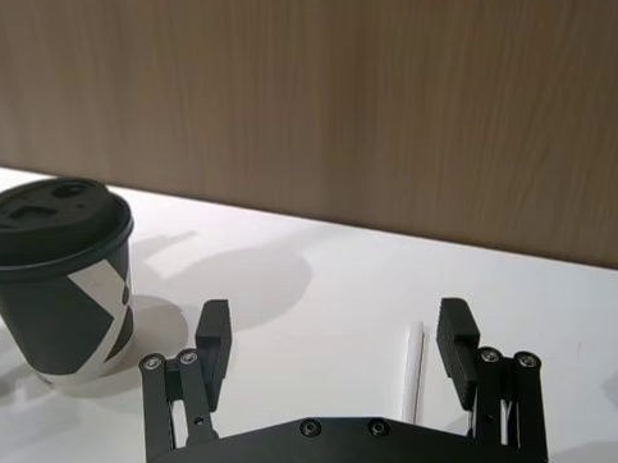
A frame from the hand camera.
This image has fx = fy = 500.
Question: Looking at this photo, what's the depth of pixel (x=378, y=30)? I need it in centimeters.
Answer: approximately 36.5 centimeters

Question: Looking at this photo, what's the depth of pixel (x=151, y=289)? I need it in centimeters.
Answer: approximately 38.4 centimeters

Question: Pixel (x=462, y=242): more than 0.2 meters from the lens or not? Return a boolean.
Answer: true

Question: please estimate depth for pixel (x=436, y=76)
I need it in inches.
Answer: approximately 14.5 inches

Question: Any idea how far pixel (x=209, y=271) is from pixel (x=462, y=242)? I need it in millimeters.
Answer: approximately 215 millimeters

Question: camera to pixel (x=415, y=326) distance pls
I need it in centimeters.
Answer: approximately 34.7 centimeters

